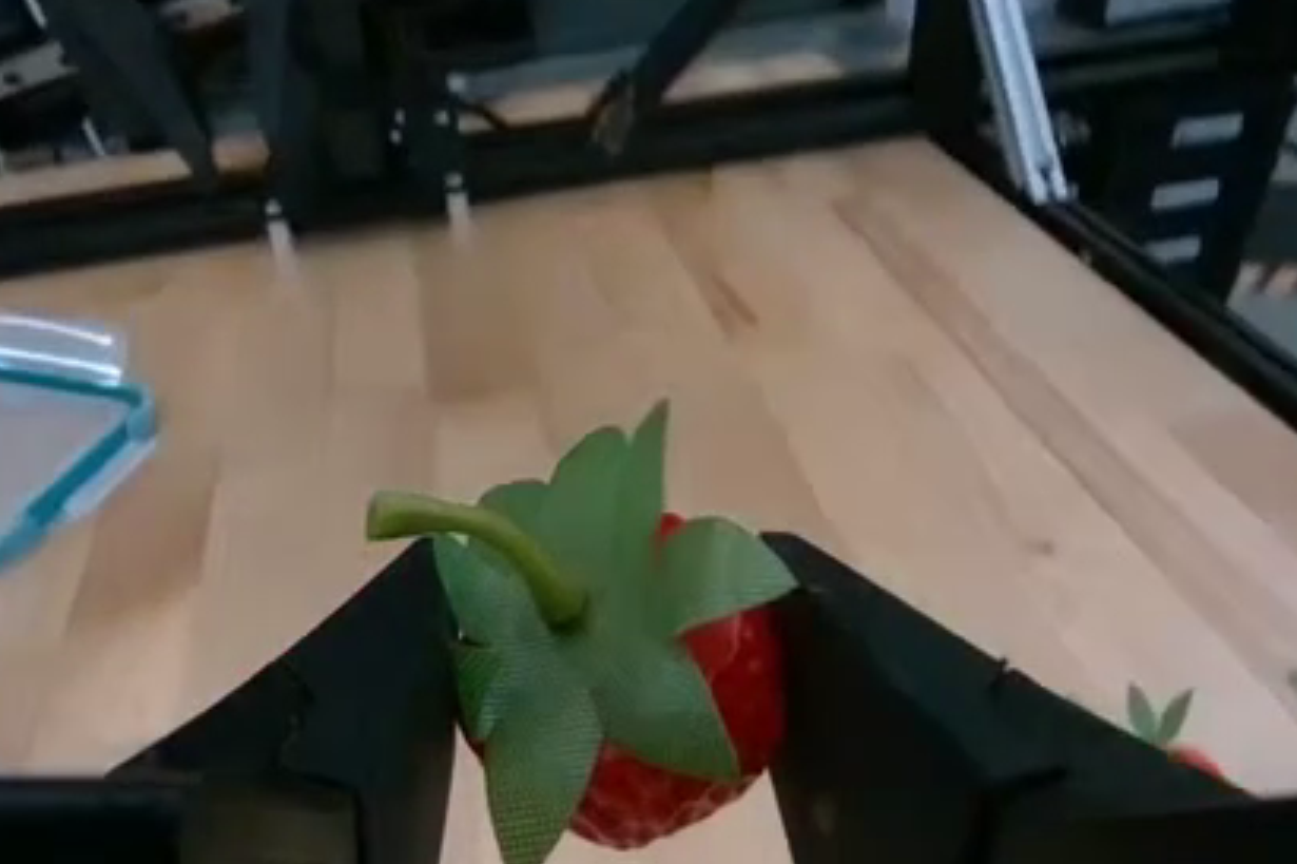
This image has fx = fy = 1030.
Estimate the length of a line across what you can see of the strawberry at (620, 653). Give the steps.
True size ≈ 3.4 cm
Edges: (547, 476), (691, 824)
Size in pixels = √((691 - 547)² + (824 - 476)²) = 377 px
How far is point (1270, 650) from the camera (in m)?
0.312
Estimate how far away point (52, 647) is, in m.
0.366
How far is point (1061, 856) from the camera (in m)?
0.054
